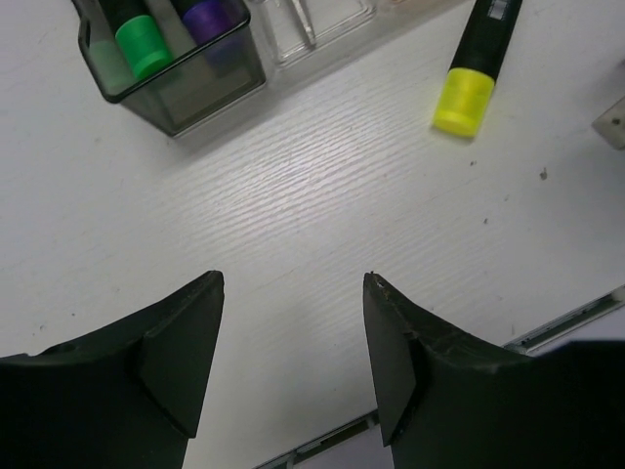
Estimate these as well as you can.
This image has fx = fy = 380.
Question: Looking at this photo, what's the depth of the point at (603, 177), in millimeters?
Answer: approximately 218 millimeters

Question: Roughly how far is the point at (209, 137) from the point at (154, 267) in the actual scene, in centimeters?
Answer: approximately 8.8 centimeters

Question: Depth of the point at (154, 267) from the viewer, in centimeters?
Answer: approximately 23.6 centimeters

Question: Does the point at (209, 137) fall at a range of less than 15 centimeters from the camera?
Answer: nope

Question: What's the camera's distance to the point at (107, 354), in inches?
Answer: approximately 2.7 inches

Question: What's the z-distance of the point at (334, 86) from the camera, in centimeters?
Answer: approximately 23.6 centimeters

